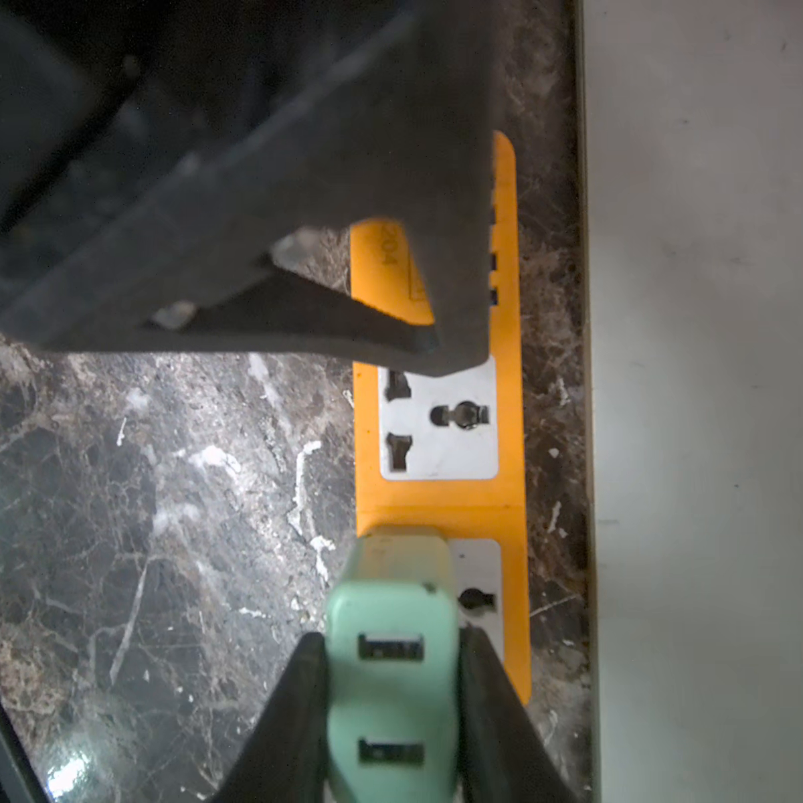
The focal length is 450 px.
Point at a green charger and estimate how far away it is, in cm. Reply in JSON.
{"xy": [391, 603], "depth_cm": 8.4}
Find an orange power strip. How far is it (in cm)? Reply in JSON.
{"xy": [468, 508], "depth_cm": 12.8}
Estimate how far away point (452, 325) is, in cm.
8.1
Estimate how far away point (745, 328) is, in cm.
13.8
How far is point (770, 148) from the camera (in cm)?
13.8
